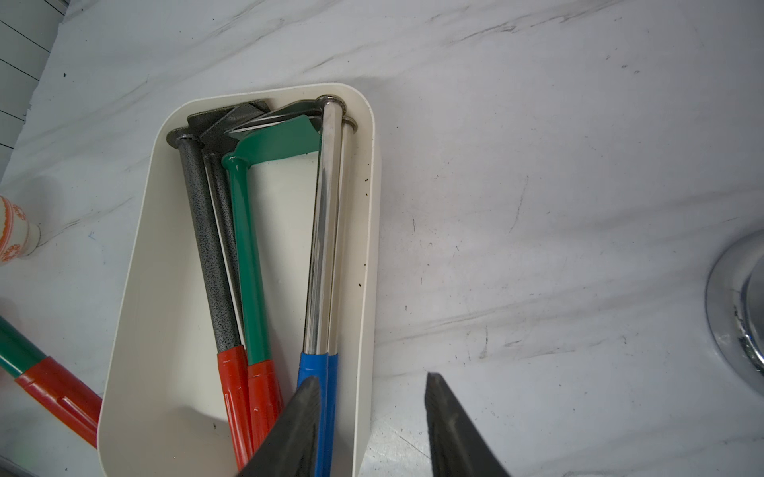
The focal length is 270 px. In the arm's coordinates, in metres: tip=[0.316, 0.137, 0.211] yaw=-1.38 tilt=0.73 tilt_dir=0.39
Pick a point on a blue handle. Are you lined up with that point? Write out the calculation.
Blue handle: pixel (314, 363)
Where the gripper would land, going straight down: (405, 339)
Gap right in the picture ≈ -0.079 m
Gap up in the picture ≈ -0.016 m
Picture right, in the arm's axes = (cos(yaw), sin(yaw)) = (cos(-1.38), sin(-1.38)) = (0.190, -0.982)
Picture up, in the arm's axes = (-sin(yaw), cos(yaw)) = (0.982, 0.190)
Move = gap right × picture right + gap up × picture up = -0.079 × (0.190, -0.982) + (-0.016) × (0.982, 0.190) = (-0.031, 0.075) m
Goal = tip + move = (0.316, 0.137) + (-0.031, 0.075) = (0.285, 0.212) m
Distance to move = √((-0.031)² + 0.075²) = 0.081 m
Lined up (within 0.02 m)? 0.081 ≥ 0.02, so no
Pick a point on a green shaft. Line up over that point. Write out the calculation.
Green shaft: pixel (253, 295)
Where the gripper would land, going straight down: (405, 339)
Gap right in the picture ≈ -0.157 m
Gap up in the picture ≈ 0.041 m
Picture right, in the arm's axes = (cos(yaw), sin(yaw)) = (cos(-1.38), sin(-1.38)) = (0.190, -0.982)
Picture up, in the arm's axes = (-sin(yaw), cos(yaw)) = (0.982, 0.190)
Move = gap right × picture right + gap up × picture up = -0.157 × (0.190, -0.982) + 0.041 × (0.982, 0.190) = (0.010, 0.162) m
Goal = tip + move = (0.316, 0.137) + (0.010, 0.162) = (0.326, 0.299) m
Distance to move = √(0.010² + 0.162²) = 0.162 m
Already lined up (within 0.02 m)? 0.162 ≥ 0.02, so no
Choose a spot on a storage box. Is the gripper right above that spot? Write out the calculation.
Storage box: pixel (163, 429)
Where the gripper would land, going straight down: (405, 339)
Gap right in the picture ≈ -0.267 m
Gap up in the picture ≈ -0.094 m
Picture right, in the arm's axes = (cos(yaw), sin(yaw)) = (cos(-1.38), sin(-1.38)) = (0.190, -0.982)
Picture up, in the arm's axes = (-sin(yaw), cos(yaw)) = (0.982, 0.190)
Move = gap right × picture right + gap up × picture up = -0.267 × (0.190, -0.982) + (-0.094) × (0.982, 0.190) = (-0.143, 0.244) m
Goal = tip + move = (0.316, 0.137) + (-0.143, 0.244) = (0.173, 0.381) m
Distance to move = √((-0.143)² + 0.244²) = 0.283 m
Lined up (within 0.02 m)? 0.283 ≥ 0.02, so no
